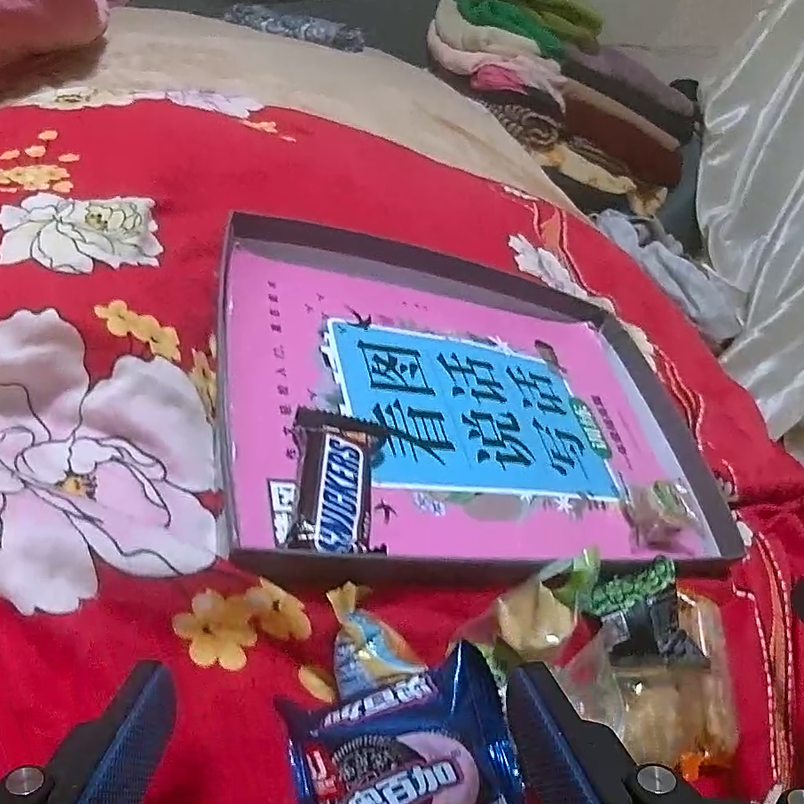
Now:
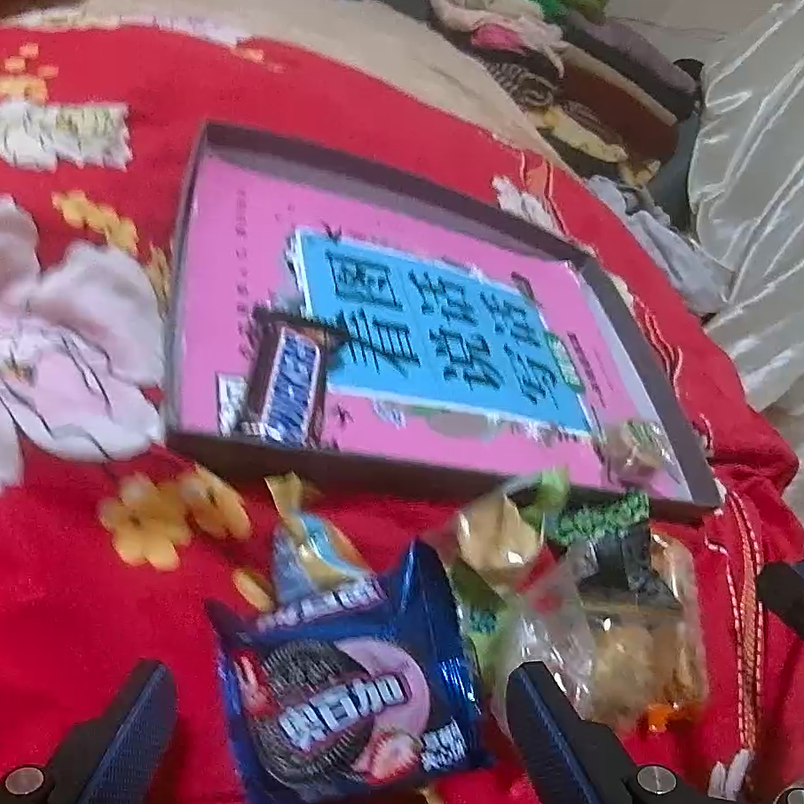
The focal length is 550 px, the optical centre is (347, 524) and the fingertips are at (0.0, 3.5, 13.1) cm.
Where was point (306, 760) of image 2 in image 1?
out of view
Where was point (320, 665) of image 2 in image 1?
[383, 755]
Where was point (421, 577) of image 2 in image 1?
[469, 671]
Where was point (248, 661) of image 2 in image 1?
[318, 754]
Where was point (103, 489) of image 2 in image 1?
[176, 604]
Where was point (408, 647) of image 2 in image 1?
[459, 736]
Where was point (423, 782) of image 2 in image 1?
out of view
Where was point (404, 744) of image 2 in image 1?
out of view
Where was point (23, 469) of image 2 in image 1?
[99, 587]
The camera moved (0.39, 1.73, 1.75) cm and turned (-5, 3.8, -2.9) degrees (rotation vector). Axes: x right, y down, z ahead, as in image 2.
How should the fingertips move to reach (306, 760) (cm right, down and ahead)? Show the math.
Match in image 1: out of view, so can't triangulate
Depth ≈ 13.0 cm
Right of the camera ≈ -1.0 cm
Down from the camera ≈ 6.0 cm
Offset = (right, down, depth) - fingertips = (-1.0, 6.0, 13.0) - (0.0, 3.5, 13.1) = (-1.0, 2.5, -0.1) cm
Is that point where the fingertips would close? no
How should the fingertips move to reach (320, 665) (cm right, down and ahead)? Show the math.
Match in image 1: (383, 755)
Lens distortion: too large to triangulate
Depth ≈ 12.9 cm
Right of the camera = (x - centre x) * depth / focal length = (320 - 347) * 12.9 / 550 = -0.6 cm
Down from the camera = (y - centre y) * depth / focal length = (665 - 524) * 12.9 / 550 = 3.3 cm
Offset = (right, down, depth) - fingertips = (-0.6, 3.3, 12.9) - (0.0, 3.5, 13.1) = (-0.6, -0.2, -0.2) cm
Is that point where the fingertips would close? yes
